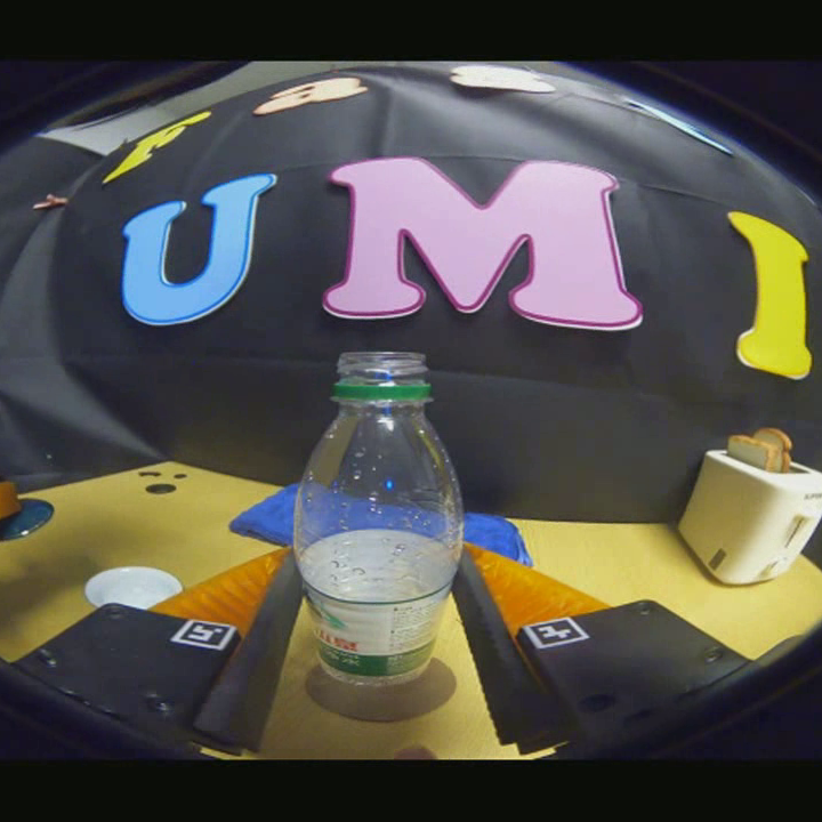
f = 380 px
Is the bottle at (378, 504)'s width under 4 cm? Nope.
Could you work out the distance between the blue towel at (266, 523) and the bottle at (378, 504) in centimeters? ~42.2 cm.
